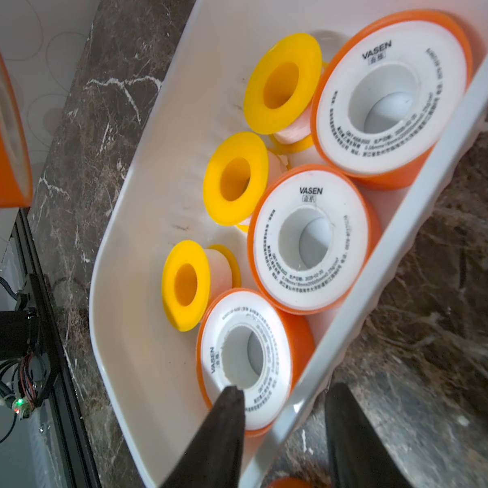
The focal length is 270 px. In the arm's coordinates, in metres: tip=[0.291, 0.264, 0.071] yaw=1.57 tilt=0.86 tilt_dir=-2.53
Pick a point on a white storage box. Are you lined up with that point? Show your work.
White storage box: at (145, 354)
Where the gripper would land if lowered vertically: (285, 398)
Offset right in the image ≈ -0.122 m
Offset up in the image ≈ -0.002 m
Image right, in the arm's axes = (cos(yaw), sin(yaw)) = (cos(1.57), sin(1.57)) = (0.001, 1.000)
Image up, in the arm's axes = (-sin(yaw), cos(yaw)) = (-1.000, 0.001)
Move = offset right · image right + offset up · image up = -0.122 · (0.001, 1.000) + (-0.002) · (-1.000, 0.001) = (0.002, -0.122) m
New position = tip + move = (0.291, 0.264) + (0.002, -0.122) = (0.293, 0.142) m
Distance to move = √(0.002² + (-0.122)²) = 0.122 m
Lined up (within 0.02 m)? 0.122 ≥ 0.02, so no
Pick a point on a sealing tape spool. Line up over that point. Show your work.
Sealing tape spool: at (395, 82)
Where the gripper would land if lowered vertically: (285, 398)
Offset right in the image ≈ 0.037 m
Offset up in the image ≈ 0.127 m
Image right, in the arm's axes = (cos(yaw), sin(yaw)) = (cos(1.57), sin(1.57)) = (0.001, 1.000)
Image up, in the arm's axes = (-sin(yaw), cos(yaw)) = (-1.000, 0.001)
Move = offset right · image right + offset up · image up = 0.037 · (0.001, 1.000) + 0.127 · (-1.000, 0.001) = (-0.127, 0.037) m
New position = tip + move = (0.291, 0.264) + (-0.127, 0.037) = (0.164, 0.301) m
Distance to move = √((-0.127)² + 0.037²) = 0.132 m
Already lined up (within 0.02 m)? 0.132 ≥ 0.02, so no
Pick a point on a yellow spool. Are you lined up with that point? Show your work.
Yellow spool: at (200, 271)
Where the gripper would land if lowered vertically: (285, 398)
Offset right in the image ≈ -0.090 m
Offset up in the image ≈ 0.048 m
Image right, in the arm's axes = (cos(yaw), sin(yaw)) = (cos(1.57), sin(1.57)) = (0.001, 1.000)
Image up, in the arm's axes = (-sin(yaw), cos(yaw)) = (-1.000, 0.001)
Move = offset right · image right + offset up · image up = -0.090 · (0.001, 1.000) + 0.048 · (-1.000, 0.001) = (-0.048, -0.090) m
New position = tip + move = (0.291, 0.264) + (-0.048, -0.090) = (0.243, 0.174) m
Distance to move = √((-0.048)² + (-0.090)²) = 0.102 m
Lined up (within 0.02 m)? 0.102 ≥ 0.02, so no
